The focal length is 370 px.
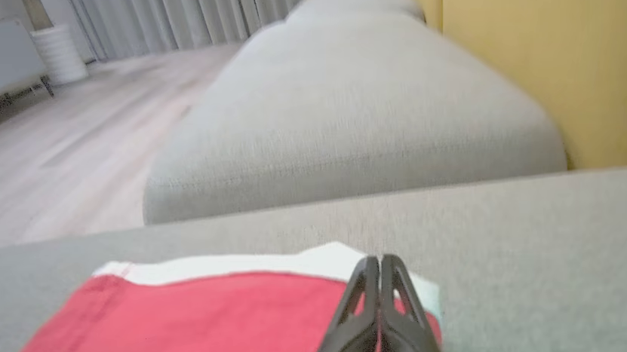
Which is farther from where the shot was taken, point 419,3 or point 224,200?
point 419,3

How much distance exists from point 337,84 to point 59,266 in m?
0.419

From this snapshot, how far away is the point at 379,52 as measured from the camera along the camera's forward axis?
73.4cm

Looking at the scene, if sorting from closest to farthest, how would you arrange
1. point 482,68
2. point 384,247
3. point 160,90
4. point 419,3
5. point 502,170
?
point 384,247, point 502,170, point 482,68, point 419,3, point 160,90

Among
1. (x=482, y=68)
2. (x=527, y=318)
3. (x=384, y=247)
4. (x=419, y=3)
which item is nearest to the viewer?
(x=527, y=318)

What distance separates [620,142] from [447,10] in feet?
3.163

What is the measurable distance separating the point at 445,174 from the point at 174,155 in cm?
34.4

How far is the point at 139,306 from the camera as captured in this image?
15.3 cm

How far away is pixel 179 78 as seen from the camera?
2599mm

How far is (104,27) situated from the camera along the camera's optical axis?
140.73 inches

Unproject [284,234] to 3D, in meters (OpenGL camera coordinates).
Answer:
(-0.021, -0.041, -0.265)

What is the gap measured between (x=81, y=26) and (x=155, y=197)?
12.270ft

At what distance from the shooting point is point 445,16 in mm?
1242

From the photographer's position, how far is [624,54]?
36.7 cm

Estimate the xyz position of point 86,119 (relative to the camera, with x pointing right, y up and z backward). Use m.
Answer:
(-1.136, 0.271, -2.133)

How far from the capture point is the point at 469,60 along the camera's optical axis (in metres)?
0.662

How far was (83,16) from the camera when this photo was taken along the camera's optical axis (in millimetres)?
3544

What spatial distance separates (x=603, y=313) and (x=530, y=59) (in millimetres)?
549

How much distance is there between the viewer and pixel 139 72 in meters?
2.966

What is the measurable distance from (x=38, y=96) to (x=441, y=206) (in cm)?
321.5

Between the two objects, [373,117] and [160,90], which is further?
[160,90]

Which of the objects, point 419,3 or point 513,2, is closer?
point 513,2

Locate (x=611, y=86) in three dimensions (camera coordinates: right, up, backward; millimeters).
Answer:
(333, 105, -387)
